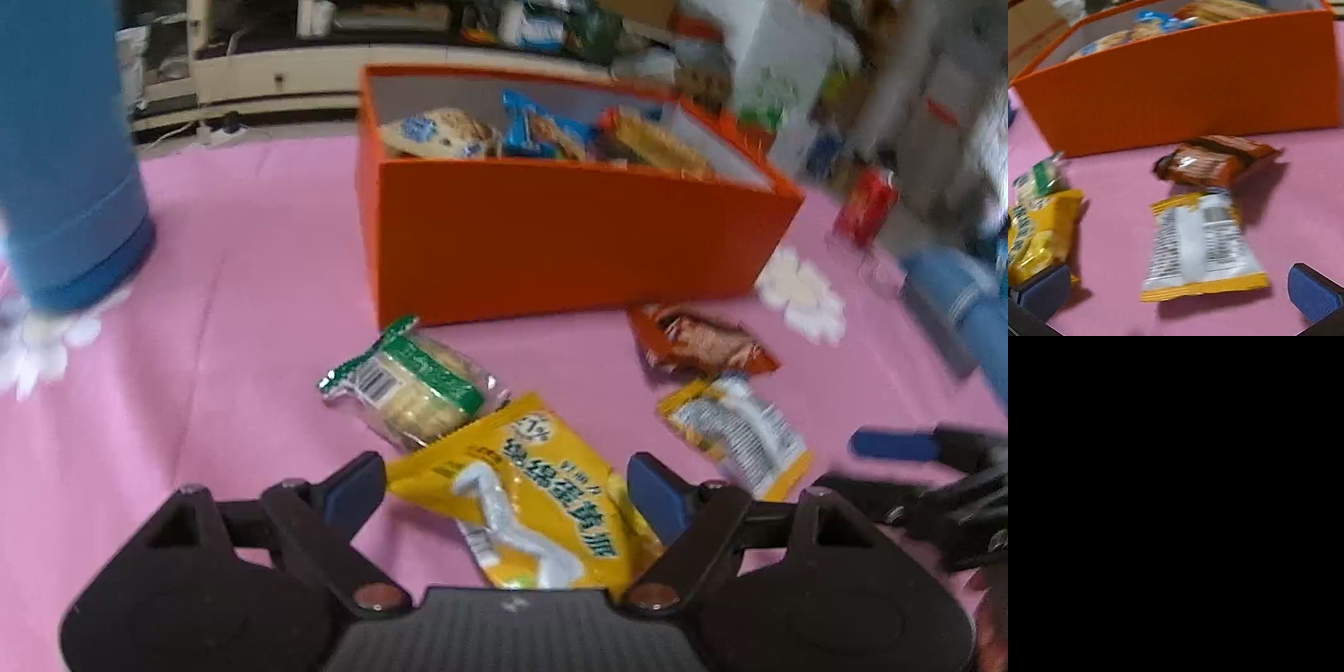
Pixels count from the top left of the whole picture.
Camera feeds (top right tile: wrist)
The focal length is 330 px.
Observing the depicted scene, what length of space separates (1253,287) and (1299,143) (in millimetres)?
137

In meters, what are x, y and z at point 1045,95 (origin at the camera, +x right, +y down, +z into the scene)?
(-0.120, -0.068, 0.289)

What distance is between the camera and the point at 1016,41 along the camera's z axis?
1.372 m

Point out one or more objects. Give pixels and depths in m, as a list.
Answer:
- orange box [1175,93]: 0.262 m
- yellow-white packet [1197,246]: 0.187 m

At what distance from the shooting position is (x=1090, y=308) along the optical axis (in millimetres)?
204

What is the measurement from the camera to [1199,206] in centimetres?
20.8

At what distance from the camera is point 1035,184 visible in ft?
0.959

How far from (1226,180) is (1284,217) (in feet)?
0.153

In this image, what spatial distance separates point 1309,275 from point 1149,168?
7.79 inches

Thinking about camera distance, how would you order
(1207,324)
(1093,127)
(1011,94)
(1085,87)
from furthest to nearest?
(1011,94) → (1093,127) → (1085,87) → (1207,324)

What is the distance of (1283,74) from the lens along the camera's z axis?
23.0 centimetres

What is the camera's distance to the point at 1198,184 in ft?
0.733

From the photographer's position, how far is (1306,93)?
237 mm

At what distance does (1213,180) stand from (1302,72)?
0.341 ft

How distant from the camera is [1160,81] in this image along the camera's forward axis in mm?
257

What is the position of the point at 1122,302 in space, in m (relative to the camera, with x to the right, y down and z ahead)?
(-0.035, 0.085, 0.201)

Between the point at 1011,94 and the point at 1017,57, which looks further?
the point at 1017,57

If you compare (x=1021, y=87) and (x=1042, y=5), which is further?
(x=1042, y=5)
